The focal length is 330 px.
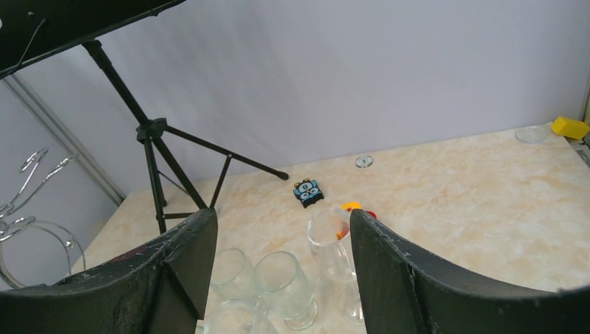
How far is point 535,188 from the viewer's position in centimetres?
54.7

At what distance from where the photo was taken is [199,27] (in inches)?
25.95

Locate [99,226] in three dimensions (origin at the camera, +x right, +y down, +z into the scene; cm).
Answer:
(-58.3, 17.8, 95.6)

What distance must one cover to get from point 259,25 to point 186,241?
0.613 metres

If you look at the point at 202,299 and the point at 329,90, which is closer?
the point at 202,299

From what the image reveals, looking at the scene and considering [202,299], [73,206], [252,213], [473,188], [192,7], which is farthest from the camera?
[73,206]

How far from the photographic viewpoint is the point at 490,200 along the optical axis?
559mm

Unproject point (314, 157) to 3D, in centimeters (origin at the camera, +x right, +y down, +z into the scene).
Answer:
(4.8, -2.2, 81.1)

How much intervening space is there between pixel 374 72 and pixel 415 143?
0.194 meters

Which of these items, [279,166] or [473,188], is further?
[279,166]

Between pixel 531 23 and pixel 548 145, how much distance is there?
0.725ft

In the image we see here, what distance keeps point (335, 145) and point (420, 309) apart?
715mm

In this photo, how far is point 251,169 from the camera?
2.846ft

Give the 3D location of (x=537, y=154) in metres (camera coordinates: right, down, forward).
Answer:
(0.443, -0.022, 0.600)

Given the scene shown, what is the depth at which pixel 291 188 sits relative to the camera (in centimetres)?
76.2

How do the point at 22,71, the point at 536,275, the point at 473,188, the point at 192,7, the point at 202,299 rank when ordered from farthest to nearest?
the point at 22,71, the point at 192,7, the point at 473,188, the point at 536,275, the point at 202,299

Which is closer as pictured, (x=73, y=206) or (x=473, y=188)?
(x=473, y=188)

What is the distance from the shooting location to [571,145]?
59.7 centimetres

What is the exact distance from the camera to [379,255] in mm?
102

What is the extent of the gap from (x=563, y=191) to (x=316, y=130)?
463 millimetres

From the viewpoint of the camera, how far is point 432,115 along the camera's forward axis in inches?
27.15

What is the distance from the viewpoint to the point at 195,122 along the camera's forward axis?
0.807 meters

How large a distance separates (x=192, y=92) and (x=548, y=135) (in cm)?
74.2
